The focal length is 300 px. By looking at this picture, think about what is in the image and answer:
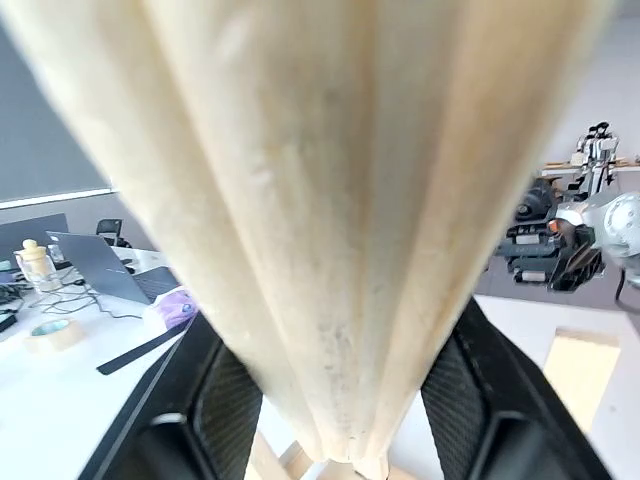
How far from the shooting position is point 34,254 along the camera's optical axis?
0.97 meters

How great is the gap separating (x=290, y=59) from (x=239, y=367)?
57 mm

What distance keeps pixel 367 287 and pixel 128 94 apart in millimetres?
42

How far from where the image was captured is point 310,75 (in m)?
0.03

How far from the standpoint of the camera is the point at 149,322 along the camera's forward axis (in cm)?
73.2

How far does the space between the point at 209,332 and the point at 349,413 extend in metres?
0.04

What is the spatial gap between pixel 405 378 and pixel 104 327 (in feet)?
3.04

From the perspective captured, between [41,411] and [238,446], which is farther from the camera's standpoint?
[41,411]

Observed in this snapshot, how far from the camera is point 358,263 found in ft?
0.16

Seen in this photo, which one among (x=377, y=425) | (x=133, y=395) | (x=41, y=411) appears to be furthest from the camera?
(x=41, y=411)

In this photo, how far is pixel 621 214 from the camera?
29.8 cm

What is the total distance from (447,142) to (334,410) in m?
0.07

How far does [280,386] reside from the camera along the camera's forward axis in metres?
0.07

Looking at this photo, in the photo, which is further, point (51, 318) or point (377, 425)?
point (51, 318)

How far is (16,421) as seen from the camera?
0.49 meters

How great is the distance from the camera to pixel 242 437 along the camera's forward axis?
6.7 cm

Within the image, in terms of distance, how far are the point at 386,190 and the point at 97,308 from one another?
1087 mm

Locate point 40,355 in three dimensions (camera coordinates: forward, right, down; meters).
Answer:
(0.662, -0.637, 0.210)

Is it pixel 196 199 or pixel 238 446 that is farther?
pixel 238 446

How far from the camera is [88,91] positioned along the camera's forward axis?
3.6 cm

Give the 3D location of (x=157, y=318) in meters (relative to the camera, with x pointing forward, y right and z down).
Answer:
(0.716, -0.407, 0.138)

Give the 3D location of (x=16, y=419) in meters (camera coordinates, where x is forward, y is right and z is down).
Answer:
(0.496, -0.526, 0.268)

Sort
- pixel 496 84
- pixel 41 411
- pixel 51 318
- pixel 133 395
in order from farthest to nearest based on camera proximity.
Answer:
pixel 51 318, pixel 41 411, pixel 133 395, pixel 496 84
